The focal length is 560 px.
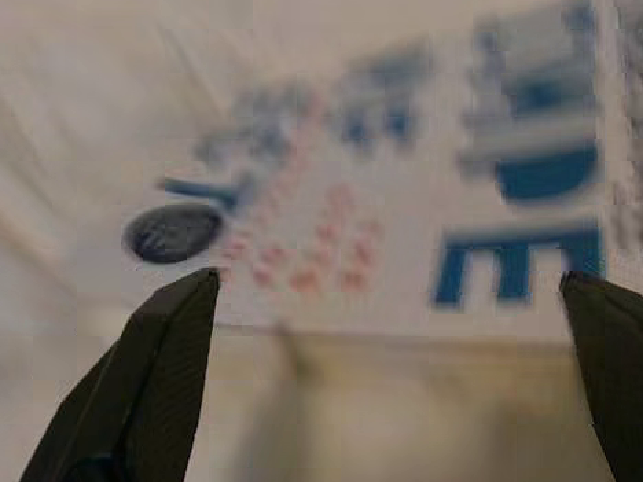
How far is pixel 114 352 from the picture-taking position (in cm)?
8.0

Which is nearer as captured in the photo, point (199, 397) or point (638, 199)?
point (199, 397)

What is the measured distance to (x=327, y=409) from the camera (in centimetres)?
12.8

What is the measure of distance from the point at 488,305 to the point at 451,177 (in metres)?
0.049

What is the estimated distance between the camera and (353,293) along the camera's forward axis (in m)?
0.138

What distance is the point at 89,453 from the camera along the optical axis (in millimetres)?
66

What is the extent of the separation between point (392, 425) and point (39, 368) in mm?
102

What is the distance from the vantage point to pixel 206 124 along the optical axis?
23.3 centimetres

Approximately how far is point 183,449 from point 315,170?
0.115 m

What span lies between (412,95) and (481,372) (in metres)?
0.111

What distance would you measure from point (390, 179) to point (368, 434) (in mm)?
77

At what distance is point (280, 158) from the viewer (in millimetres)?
198

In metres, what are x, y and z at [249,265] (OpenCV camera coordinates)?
(-0.020, 0.007, 0.158)

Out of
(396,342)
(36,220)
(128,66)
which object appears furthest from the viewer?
(128,66)

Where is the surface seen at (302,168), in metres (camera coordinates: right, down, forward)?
(-0.006, -0.025, 0.189)

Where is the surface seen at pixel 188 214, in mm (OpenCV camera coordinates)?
(-45, -9, 189)

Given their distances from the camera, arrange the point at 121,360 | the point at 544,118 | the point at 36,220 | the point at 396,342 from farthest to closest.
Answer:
the point at 36,220, the point at 544,118, the point at 396,342, the point at 121,360

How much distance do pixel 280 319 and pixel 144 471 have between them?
0.068 meters

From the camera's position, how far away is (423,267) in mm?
137

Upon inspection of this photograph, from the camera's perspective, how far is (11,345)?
16.7 centimetres

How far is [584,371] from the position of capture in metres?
0.097

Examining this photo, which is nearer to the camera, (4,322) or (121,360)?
(121,360)
